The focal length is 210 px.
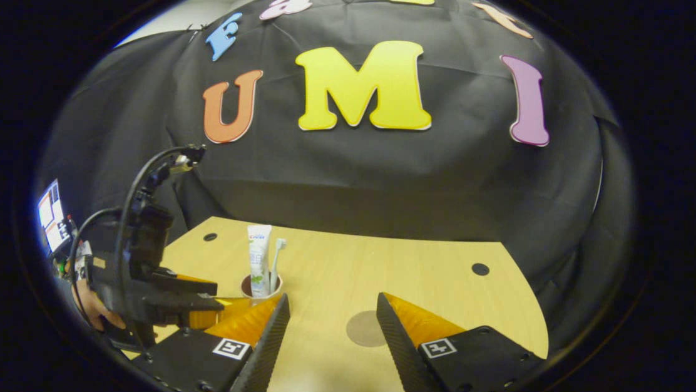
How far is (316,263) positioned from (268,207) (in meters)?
0.309

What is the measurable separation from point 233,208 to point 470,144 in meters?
0.855

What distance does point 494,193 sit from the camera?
1.471ft

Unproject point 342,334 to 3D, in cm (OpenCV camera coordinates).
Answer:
(-0.6, 29.3, 29.2)

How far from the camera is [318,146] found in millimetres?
563

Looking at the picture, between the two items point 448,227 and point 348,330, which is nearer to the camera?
point 348,330

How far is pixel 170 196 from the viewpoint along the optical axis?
70.9cm

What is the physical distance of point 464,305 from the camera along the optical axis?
325 millimetres

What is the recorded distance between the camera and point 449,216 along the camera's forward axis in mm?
523

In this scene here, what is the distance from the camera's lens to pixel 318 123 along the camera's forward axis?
0.542 metres

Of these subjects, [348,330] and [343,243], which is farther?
[343,243]

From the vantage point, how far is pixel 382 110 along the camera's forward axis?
47.2 cm

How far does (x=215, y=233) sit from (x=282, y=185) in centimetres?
34.1

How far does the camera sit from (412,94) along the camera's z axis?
1.418 ft

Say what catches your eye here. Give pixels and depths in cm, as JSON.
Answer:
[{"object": "coaster", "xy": [365, 329], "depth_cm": 30.3}, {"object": "cup", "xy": [260, 288], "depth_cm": 29.7}]

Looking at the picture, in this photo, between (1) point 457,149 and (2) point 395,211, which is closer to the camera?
(1) point 457,149

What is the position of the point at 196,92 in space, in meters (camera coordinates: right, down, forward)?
(-0.671, -0.559, 0.597)

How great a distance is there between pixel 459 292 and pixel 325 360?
0.335 metres
